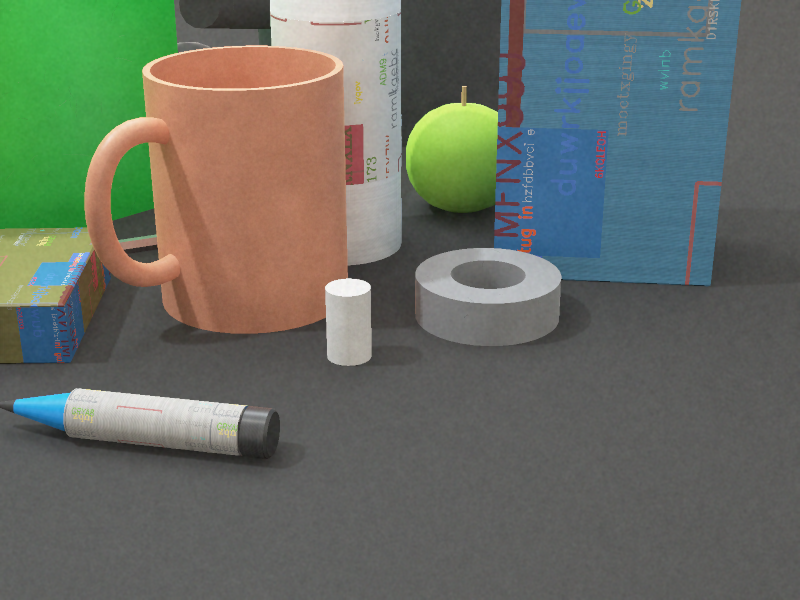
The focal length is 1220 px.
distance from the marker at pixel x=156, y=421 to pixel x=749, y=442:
20.6 cm
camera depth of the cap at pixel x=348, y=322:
47.4 cm
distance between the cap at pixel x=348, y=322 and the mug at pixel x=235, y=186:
7.1 cm
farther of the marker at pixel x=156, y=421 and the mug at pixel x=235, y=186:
The mug
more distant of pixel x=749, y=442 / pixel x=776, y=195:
Pixel x=776, y=195
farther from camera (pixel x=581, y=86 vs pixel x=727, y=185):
Pixel x=727, y=185
